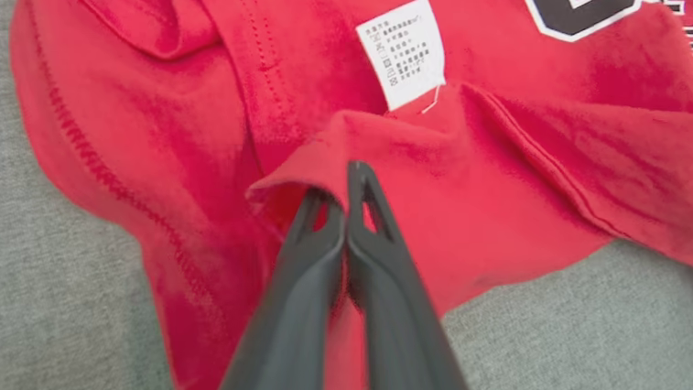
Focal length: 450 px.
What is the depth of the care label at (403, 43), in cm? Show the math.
Actual size: about 3.1 cm
Endpoints: (390, 11), (424, 93)
Size in the image = sqrt((424 - 390)^2 + (93 - 11)^2) = 89 px
Distance from the camera = focal length * actual size / size in the image = 450 * 3.1 / 89 = 15.7 cm
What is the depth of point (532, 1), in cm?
20.2
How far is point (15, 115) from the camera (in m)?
0.132
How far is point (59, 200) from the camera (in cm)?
13.0
